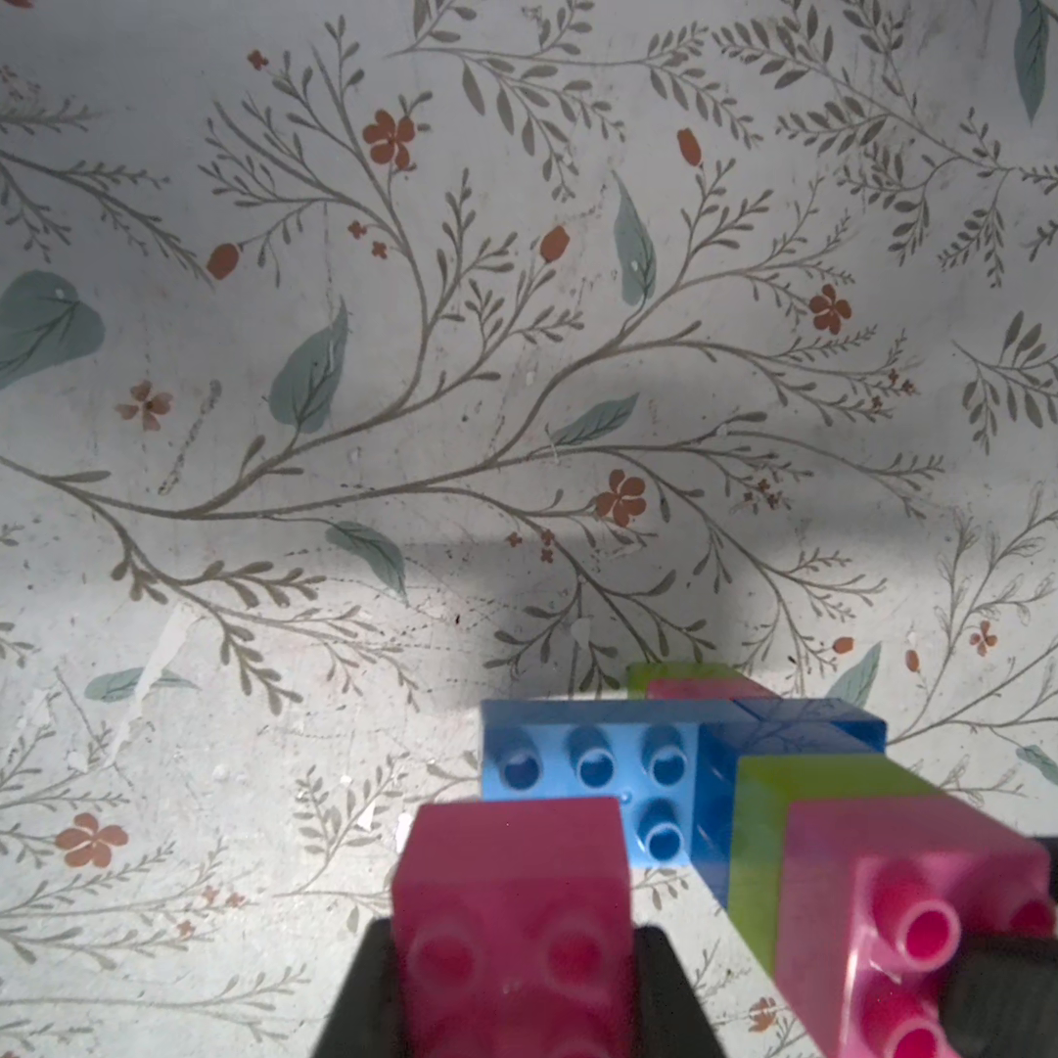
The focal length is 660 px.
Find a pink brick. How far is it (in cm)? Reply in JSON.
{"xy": [516, 945], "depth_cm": 8.3}
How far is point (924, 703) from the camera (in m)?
0.241
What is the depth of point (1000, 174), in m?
0.226
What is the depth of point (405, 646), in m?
0.183
